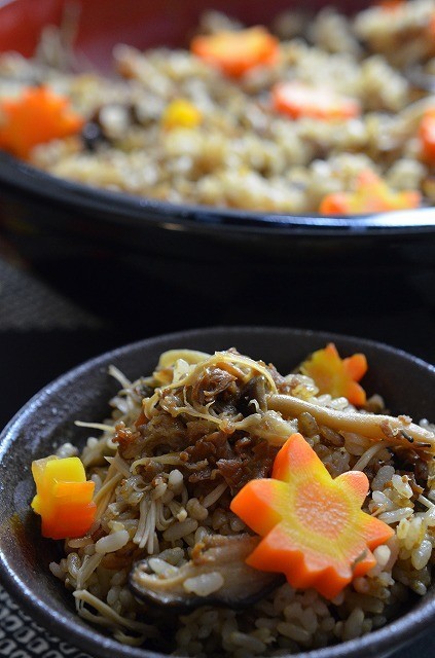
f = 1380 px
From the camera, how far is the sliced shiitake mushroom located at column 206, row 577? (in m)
0.289 meters
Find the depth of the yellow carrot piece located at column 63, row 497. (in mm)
311 millimeters
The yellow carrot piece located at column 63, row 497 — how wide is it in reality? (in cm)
1.9 centimeters
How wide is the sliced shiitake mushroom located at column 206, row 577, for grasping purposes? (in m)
0.013 meters
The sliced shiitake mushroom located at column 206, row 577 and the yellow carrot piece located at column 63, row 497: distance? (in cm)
4.1 centimeters
